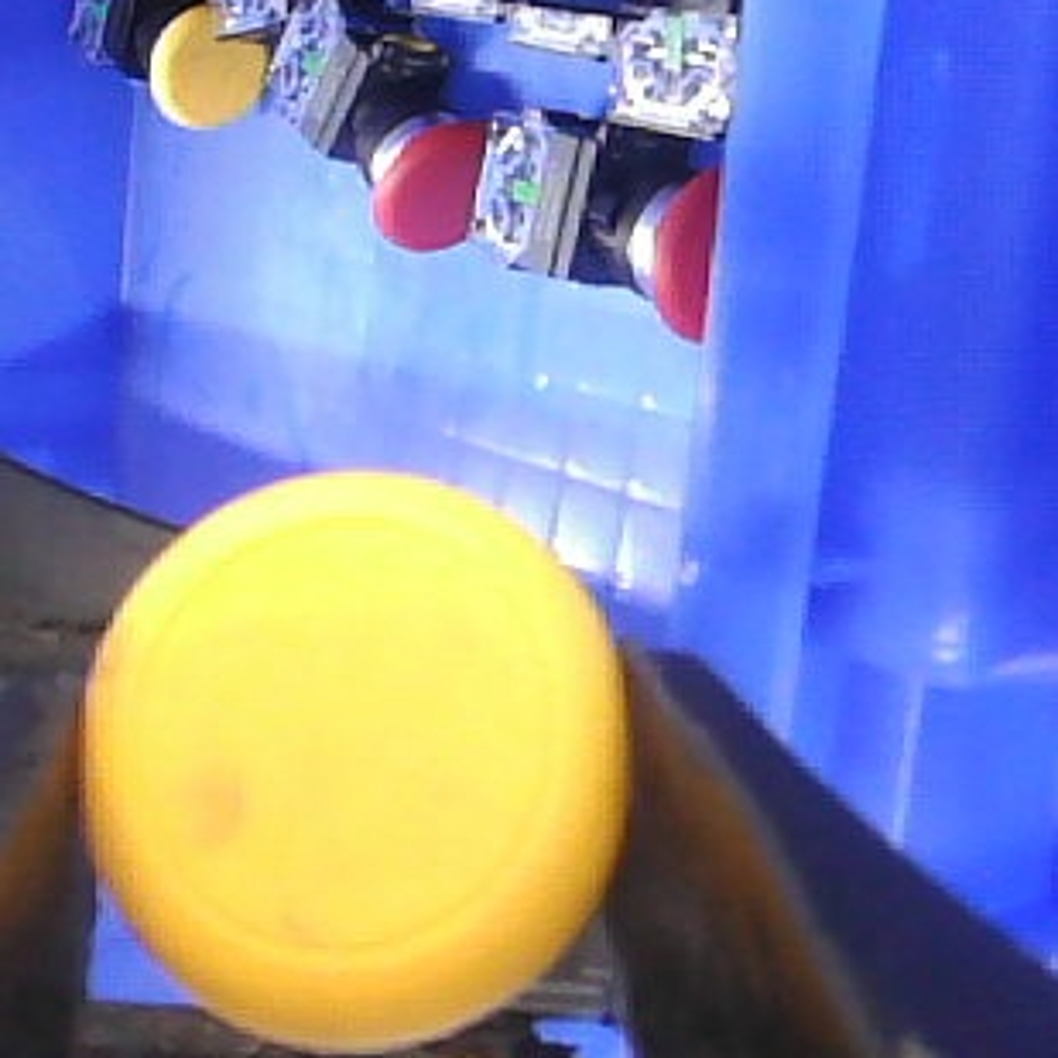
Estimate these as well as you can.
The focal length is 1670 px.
[request] how far apart the dark red domed push button at (422, 193) and the yellow button at (354, 700)
[reply] 0.296 m
[request] Find the distance between the yellow button at (354, 700) and the camera.
[reply] 0.094 m
[request] Not the length, the width: how wide is the yellow button at (354, 700)?
[reply] 0.031 m
[request] Jaw opening for the dark red domed push button at (422, 193)?
[reply] 0.023 m
[request] distance from camera to the dark red domed push button at (422, 193)?
[reply] 0.385 m
